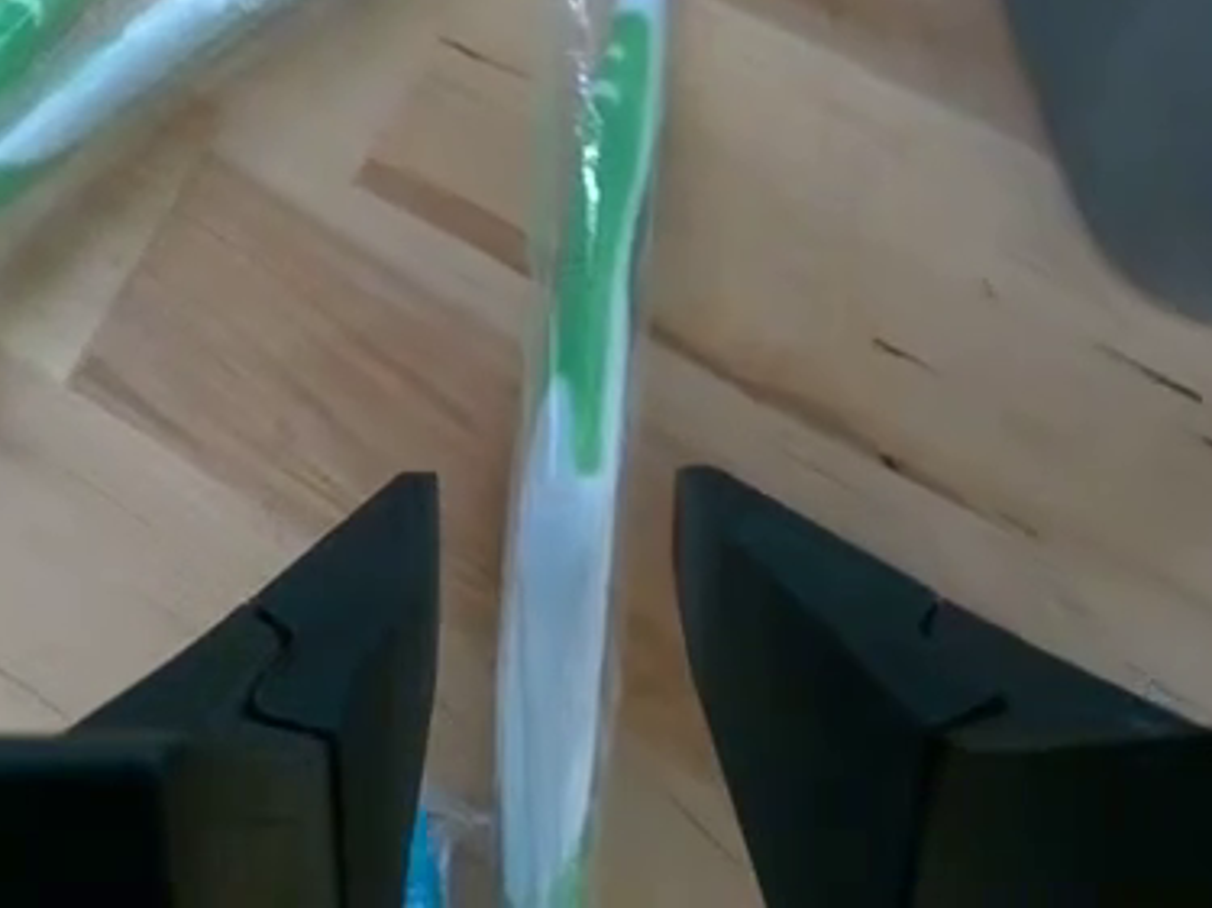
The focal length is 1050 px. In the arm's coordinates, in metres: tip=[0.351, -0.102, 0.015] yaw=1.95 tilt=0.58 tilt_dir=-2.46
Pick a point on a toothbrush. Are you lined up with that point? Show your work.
Toothbrush: at (551, 686)
Spot straight below the gripper: (590, 504)
Error right in the picture ≈ -0.004 m
Error up in the picture ≈ -0.021 m
Picture right, in the arm's axes = (cos(yaw), sin(yaw)) = (cos(1.95), sin(1.95)) = (-0.370, 0.929)
Picture up, in the arm's axes = (-sin(yaw), cos(yaw)) = (-0.929, -0.370)
Move = error right × picture right + error up × picture up = -0.004 × (-0.370, 0.929) + (-0.021) × (-0.929, -0.370) = (0.021, 0.004) m
Target = tip + move = (0.351, -0.102) + (0.021, 0.004) = (0.372, -0.098) m
Length of the move = √(0.021² + 0.004²) = 0.021 m
Lined up (within 0.02 m)? 0.021 ≥ 0.02, so no
